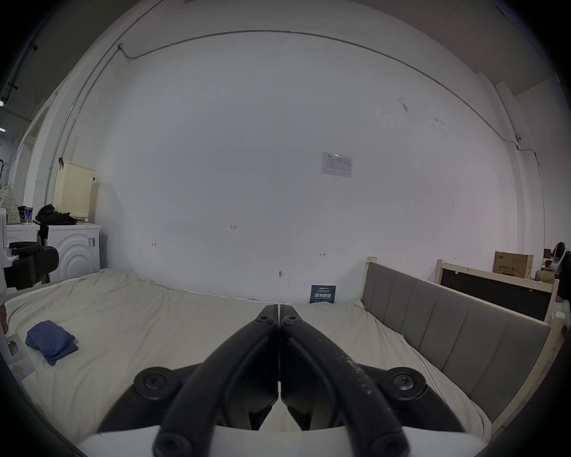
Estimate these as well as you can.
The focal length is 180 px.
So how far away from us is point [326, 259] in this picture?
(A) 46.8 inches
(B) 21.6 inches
A
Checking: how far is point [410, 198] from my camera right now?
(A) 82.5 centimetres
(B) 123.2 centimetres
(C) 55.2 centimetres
B
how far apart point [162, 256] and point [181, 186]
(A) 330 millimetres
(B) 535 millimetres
B
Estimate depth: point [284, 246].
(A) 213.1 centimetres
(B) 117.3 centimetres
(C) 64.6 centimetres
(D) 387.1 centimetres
B
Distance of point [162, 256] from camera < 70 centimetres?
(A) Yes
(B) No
B
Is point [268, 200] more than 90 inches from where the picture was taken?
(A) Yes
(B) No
B
